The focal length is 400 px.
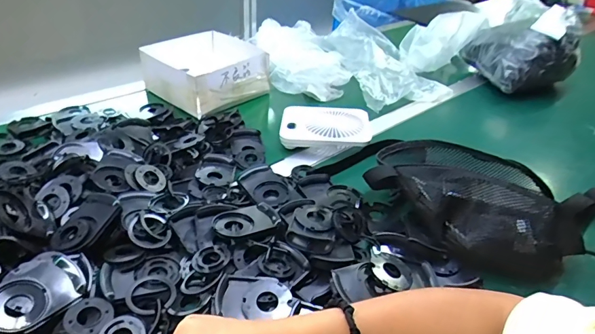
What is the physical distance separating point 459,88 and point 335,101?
1.051 feet

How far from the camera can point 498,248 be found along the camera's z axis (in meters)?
0.497

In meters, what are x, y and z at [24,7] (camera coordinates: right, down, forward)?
(-1.021, -0.595, 1.507)

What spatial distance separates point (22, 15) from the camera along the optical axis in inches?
59.84

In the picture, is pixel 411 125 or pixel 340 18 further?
pixel 340 18

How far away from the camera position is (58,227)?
494mm

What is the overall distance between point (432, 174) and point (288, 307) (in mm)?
277

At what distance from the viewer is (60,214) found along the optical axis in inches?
19.94

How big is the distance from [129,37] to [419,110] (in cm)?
127.7

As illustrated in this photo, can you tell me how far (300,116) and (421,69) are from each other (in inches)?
18.22

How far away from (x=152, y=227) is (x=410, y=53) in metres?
0.824

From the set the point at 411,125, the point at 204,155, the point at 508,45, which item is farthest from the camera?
the point at 508,45

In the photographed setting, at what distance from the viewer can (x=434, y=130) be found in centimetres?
92.2

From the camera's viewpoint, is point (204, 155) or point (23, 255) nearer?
point (23, 255)

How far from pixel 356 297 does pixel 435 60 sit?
767 mm

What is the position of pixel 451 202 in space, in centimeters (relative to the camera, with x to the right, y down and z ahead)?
(21.6, 5.0, 56.9)

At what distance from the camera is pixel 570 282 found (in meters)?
0.521

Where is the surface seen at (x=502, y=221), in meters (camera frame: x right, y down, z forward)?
(0.278, 0.074, 0.551)

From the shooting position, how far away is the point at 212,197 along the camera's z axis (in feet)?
1.928

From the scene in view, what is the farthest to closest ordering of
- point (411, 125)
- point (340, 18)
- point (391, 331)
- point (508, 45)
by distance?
point (340, 18) → point (508, 45) → point (411, 125) → point (391, 331)

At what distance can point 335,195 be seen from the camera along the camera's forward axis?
61.7 cm

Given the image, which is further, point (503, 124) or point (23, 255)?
point (503, 124)

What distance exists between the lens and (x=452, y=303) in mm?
380
